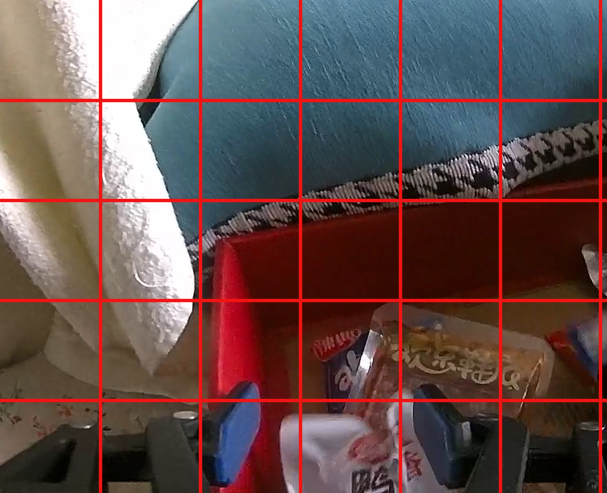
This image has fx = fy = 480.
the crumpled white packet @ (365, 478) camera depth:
6.0 in
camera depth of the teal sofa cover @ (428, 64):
7.7 in
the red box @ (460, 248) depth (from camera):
9.3 in
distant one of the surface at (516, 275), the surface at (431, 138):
the surface at (516, 275)
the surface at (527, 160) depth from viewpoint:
8.6 in
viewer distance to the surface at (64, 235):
7.0 in
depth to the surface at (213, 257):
9.0 in
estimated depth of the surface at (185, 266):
7.4 in
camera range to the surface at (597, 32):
8.0 in
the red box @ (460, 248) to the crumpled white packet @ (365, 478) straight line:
5.2 in
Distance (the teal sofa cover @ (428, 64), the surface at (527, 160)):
2.8 in
